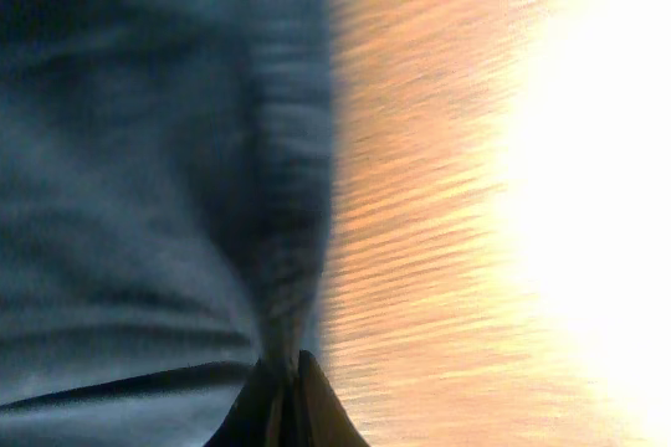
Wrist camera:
What horizontal-and-vertical displacement aligns the gripper with the fabric located at 113,124? Answer in a sentence. Shift it 0.037 meters to the left and 0.054 meters up.
What is the remaining forward travel for the fingers to reach the fabric located at 113,124? Tell me briefly. 0.015 meters along the approach axis.
